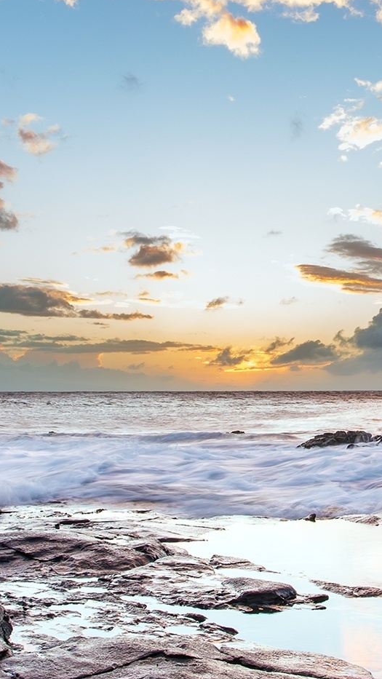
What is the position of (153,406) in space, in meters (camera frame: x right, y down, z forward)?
(-2.75, 5.14, 53.18)

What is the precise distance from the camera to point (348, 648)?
421 cm

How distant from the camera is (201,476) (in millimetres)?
13314

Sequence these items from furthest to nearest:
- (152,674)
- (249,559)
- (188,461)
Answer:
1. (188,461)
2. (249,559)
3. (152,674)

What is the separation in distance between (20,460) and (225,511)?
6.25m

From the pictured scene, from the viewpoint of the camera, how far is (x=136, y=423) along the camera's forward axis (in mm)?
33732

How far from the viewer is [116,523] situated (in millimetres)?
8709

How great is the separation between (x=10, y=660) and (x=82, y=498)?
753cm

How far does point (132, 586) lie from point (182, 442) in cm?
1729

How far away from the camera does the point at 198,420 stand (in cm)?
3620

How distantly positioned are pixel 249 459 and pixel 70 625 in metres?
11.7

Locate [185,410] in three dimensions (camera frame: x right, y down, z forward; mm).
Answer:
(-301, 4884, 47460)

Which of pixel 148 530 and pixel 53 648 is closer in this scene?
pixel 53 648

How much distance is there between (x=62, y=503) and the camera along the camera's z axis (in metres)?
10.8

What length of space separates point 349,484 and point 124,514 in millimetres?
3963

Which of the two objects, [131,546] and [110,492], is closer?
[131,546]

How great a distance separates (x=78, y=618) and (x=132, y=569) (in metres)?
1.47

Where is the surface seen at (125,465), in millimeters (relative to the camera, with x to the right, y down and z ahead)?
(-1272, 2521, 14137)

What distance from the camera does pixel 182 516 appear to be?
9649 mm

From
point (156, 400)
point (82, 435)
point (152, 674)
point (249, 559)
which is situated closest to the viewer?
point (152, 674)

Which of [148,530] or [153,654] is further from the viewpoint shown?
[148,530]

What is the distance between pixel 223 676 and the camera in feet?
11.9

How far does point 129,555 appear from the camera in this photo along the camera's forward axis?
665cm
